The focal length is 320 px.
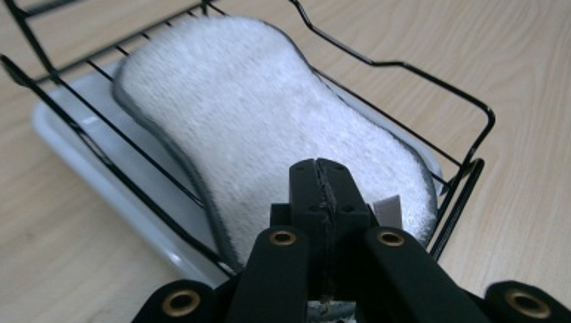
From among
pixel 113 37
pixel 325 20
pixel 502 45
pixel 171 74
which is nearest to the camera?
pixel 171 74

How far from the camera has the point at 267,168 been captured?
0.124m

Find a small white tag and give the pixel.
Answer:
(389, 209)

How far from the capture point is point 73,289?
141 millimetres

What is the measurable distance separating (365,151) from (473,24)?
27.5 cm

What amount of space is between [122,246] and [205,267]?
1.75 inches

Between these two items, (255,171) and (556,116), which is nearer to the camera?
(255,171)

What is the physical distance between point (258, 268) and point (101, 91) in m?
0.168

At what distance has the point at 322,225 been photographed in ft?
0.249

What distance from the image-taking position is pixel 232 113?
14.7cm

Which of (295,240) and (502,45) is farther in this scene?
(502,45)

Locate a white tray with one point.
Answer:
(85, 153)

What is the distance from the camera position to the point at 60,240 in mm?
151

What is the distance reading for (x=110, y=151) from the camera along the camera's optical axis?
0.567ft

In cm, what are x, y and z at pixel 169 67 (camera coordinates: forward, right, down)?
(15.5, -5.6, -4.5)

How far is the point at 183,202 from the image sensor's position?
6.54 inches

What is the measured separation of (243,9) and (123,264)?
220 mm

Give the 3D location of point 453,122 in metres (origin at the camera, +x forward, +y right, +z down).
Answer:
(0.236, 0.124, -0.029)

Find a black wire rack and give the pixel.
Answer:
[448,145]

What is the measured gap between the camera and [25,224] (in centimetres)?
15.3
